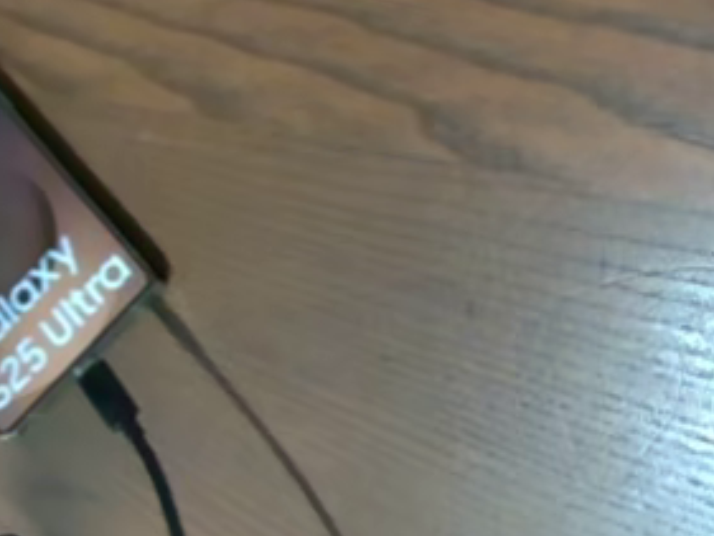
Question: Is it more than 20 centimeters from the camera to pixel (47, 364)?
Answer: yes

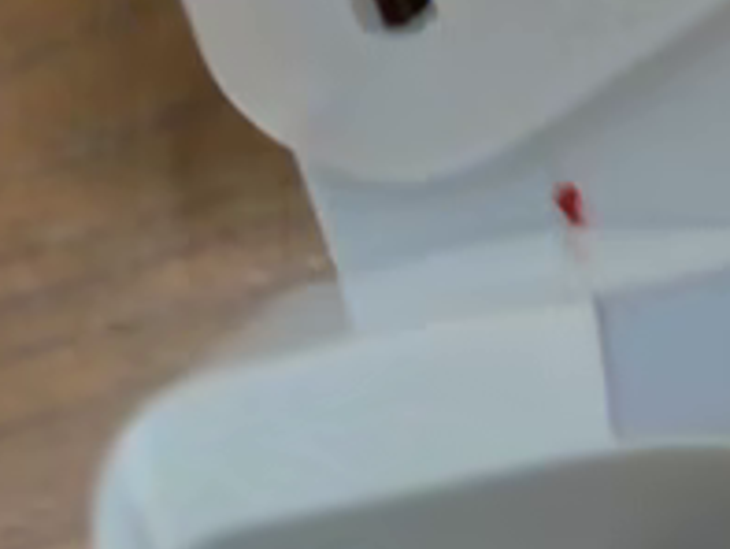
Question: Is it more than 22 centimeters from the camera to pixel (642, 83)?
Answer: no

